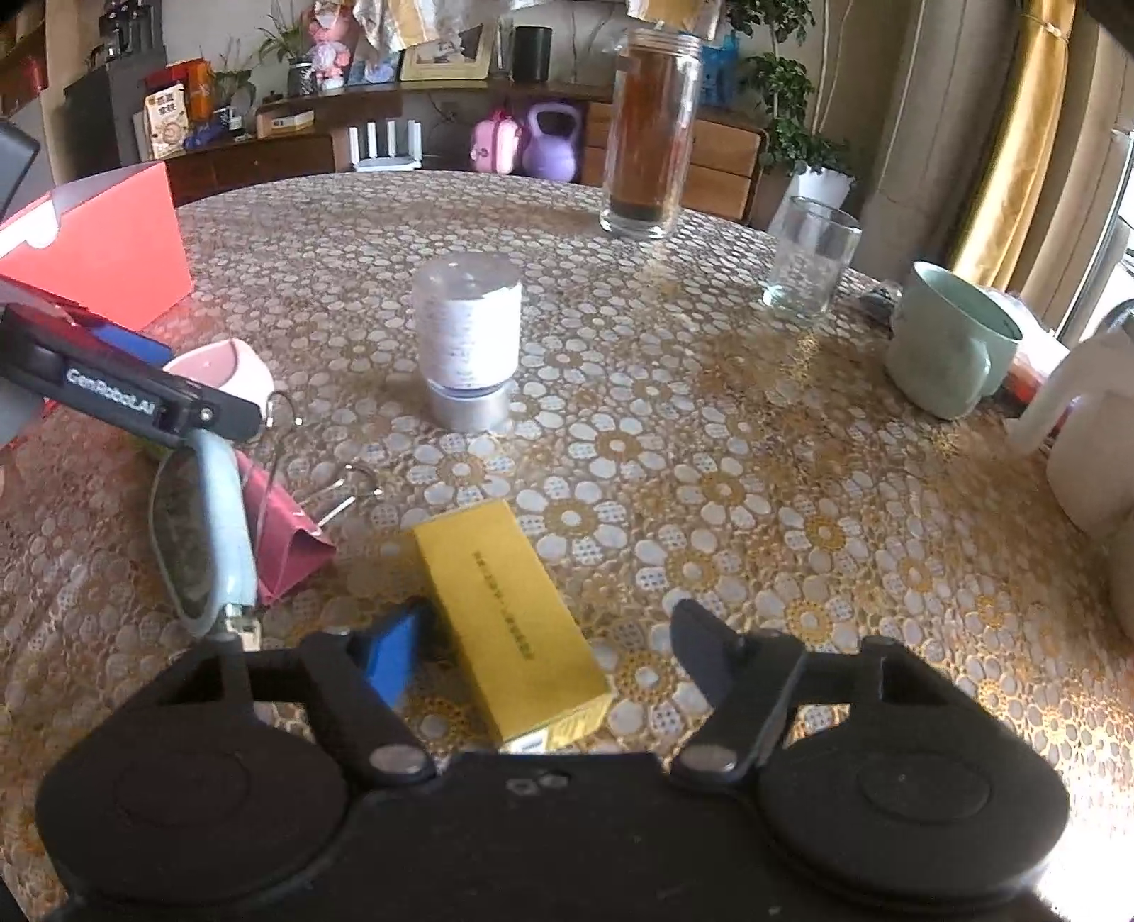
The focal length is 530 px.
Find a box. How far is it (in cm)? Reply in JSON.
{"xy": [541, 689], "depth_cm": 11.9}
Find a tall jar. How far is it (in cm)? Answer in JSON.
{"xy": [659, 65], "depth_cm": 28.1}
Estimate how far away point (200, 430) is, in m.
0.155
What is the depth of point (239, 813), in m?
0.041
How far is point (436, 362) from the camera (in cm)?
19.5
